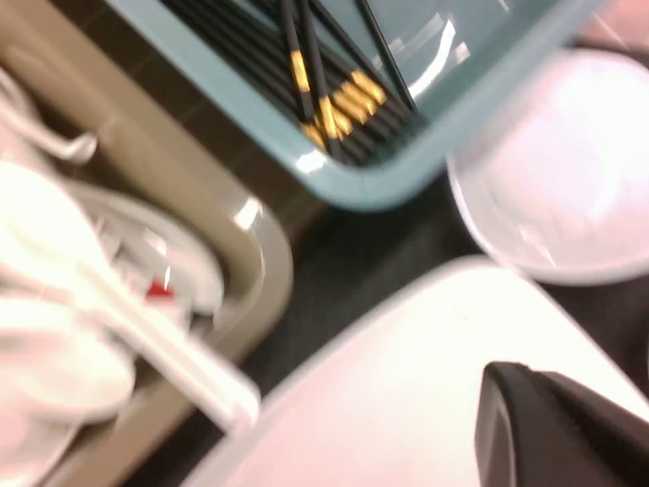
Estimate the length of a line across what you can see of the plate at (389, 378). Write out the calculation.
True size ≈ 21.0 cm
Edge pixels: (200, 463), (585, 333)
Size in the image = √((585 − 200)² + (463 − 333)²) = 406 px
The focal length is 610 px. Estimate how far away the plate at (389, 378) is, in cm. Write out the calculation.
Distance from the camera = focal length × true size / size in the image = 610 × 21.0 / 406 = 31.6 cm
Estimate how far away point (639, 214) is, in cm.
33.0
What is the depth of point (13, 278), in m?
0.260
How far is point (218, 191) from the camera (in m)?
0.252
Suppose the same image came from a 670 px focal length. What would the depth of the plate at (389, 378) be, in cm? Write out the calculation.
Distance from the camera = focal length × true size / size in the image = 670 × 21.0 / 406 = 34.7 cm
